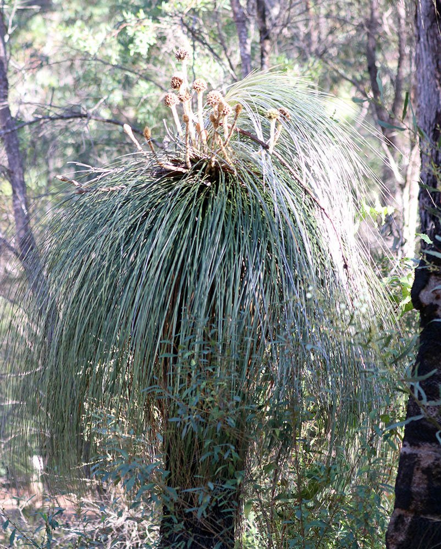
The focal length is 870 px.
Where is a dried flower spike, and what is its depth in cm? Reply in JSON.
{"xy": [188, 113], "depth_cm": 313.6}
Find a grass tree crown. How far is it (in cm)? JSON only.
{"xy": [207, 274], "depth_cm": 291.2}
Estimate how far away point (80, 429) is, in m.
3.05
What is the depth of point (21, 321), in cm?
330.6
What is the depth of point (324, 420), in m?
2.95
